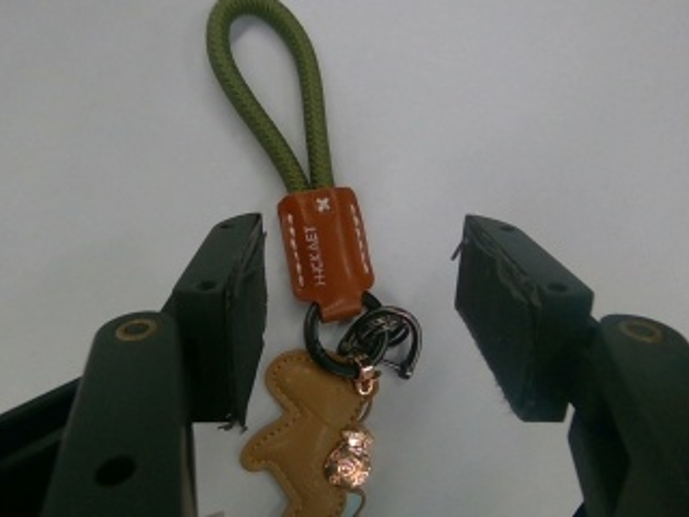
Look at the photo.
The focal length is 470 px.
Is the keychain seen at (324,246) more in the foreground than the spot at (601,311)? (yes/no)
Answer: yes
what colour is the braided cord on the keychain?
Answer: olive green
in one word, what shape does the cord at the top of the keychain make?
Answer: loop
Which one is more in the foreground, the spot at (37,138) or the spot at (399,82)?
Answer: The nearer one is the spot at (37,138).
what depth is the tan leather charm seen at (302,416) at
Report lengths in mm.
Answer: That's 144 mm.
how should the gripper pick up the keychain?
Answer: close the jaws gently on the stiff leather tab, since the charms below can swing around.
